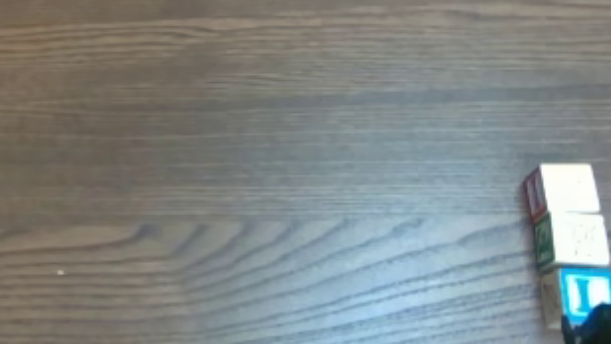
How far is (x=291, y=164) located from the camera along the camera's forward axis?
0.442 m

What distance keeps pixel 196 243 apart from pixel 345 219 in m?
0.098

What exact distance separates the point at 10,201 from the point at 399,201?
261 mm

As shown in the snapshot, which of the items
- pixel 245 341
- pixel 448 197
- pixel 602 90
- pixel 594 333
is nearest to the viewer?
pixel 594 333

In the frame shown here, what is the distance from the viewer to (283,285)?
1.360 feet

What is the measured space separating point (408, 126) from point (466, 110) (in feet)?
0.138

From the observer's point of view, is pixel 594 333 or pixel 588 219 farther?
pixel 588 219

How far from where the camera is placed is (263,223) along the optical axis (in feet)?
1.403

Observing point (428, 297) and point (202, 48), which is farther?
point (202, 48)

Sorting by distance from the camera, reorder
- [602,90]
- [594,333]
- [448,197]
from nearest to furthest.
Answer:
[594,333]
[448,197]
[602,90]

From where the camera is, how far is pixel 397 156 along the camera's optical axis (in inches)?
17.60

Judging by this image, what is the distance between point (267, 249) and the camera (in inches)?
16.59

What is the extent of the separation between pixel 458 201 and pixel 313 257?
102mm

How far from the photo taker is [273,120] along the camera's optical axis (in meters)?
0.452

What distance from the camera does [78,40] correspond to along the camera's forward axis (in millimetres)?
469

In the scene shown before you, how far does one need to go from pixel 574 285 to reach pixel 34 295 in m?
0.324

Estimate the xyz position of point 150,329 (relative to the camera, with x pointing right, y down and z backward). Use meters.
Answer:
(-0.097, 0.097, -0.402)

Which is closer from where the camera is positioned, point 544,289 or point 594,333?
point 594,333

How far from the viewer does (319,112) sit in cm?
45.6

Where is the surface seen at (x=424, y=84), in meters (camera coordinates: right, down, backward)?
(0.083, -0.063, -0.467)

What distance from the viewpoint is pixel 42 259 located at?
413mm

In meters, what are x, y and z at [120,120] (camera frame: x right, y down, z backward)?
(-0.132, -0.037, -0.448)

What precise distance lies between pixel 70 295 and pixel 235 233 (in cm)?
11.2
